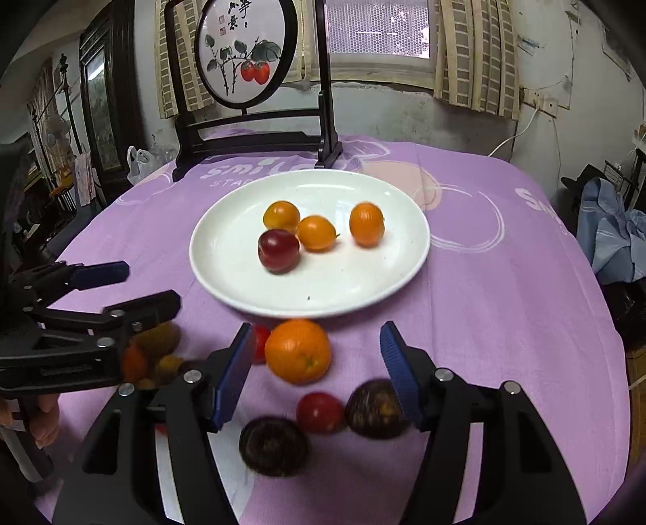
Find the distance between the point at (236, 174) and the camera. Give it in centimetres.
41.8
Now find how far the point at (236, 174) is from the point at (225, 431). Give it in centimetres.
40.8
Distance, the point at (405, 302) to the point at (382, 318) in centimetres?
2.9
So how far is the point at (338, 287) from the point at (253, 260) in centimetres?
9.6
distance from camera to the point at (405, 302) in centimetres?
21.0
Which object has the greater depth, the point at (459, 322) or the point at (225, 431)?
point at (459, 322)
